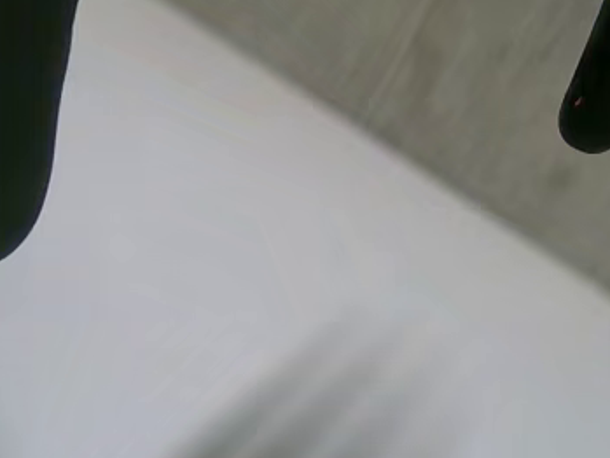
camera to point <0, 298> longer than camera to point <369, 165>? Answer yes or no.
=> No.
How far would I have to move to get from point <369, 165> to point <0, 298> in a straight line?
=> 402 mm.
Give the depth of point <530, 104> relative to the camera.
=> 649 mm.
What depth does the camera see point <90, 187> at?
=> 437 mm.
